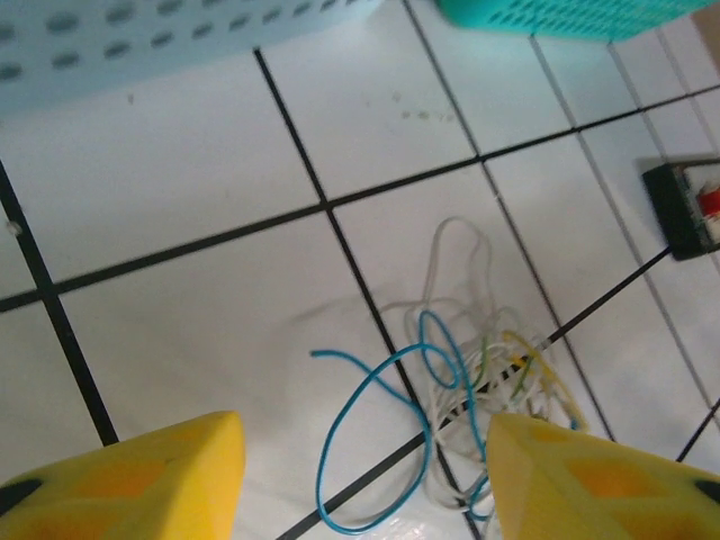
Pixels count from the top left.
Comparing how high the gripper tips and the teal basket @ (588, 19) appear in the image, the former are lower.
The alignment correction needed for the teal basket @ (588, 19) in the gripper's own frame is 14.3 centimetres to the right and 9.2 centimetres up.
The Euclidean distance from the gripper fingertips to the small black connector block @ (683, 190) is 31.6 centimetres.
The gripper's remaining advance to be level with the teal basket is 25.1 centimetres.
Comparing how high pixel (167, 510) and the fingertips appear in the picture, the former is lower.
